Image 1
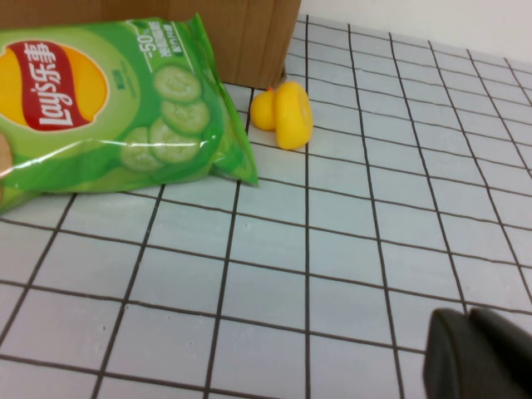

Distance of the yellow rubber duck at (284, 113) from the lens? Roughly 36.6 cm.
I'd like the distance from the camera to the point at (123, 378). Roughly 23.2 cm.
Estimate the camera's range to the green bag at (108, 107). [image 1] Roughly 28.8 cm.
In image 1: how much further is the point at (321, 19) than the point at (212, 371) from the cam Roughly 33.3 cm.
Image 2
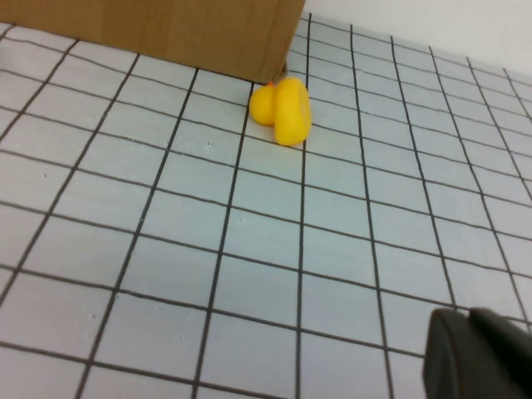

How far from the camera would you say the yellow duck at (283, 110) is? Roughly 36.3 cm.
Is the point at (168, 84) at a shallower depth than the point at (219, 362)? No.
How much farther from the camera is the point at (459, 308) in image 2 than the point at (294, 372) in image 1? 5.7 cm.
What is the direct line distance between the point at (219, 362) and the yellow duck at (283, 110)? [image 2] Roughly 19.2 cm.
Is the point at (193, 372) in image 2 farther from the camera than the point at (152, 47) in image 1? No.
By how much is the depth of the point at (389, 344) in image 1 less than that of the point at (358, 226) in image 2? 6.3 cm.
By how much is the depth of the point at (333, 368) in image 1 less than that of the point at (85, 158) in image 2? 6.0 cm.
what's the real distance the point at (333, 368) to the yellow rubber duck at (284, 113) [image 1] Roughly 18.7 cm.
